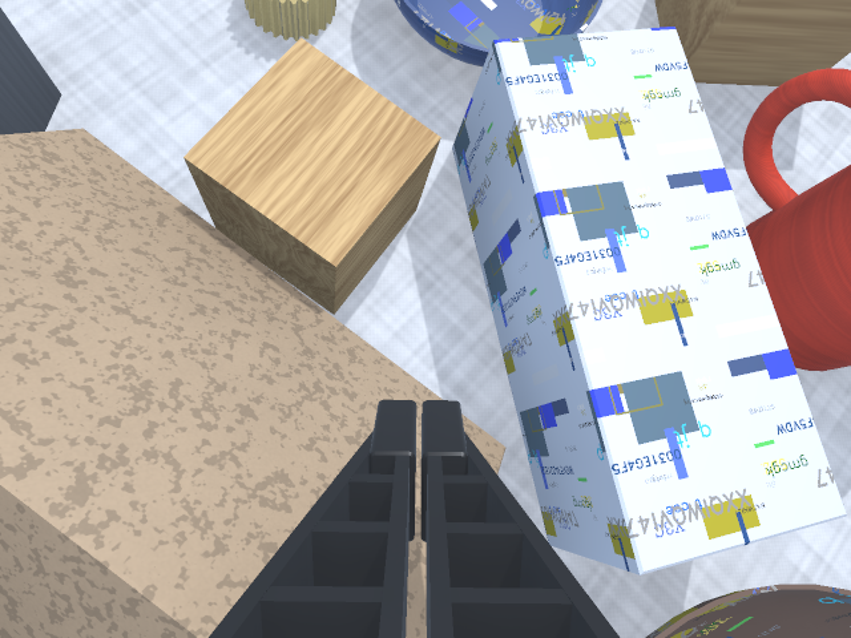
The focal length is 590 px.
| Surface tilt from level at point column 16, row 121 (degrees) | 90 |
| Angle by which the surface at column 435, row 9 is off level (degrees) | 0 |
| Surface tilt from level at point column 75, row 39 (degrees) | 0 |
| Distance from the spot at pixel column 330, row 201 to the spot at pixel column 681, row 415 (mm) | 112 |
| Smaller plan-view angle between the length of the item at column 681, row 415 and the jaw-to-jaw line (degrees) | 77 |
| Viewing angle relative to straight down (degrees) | 17 |
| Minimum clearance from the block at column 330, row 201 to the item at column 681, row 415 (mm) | 20 |
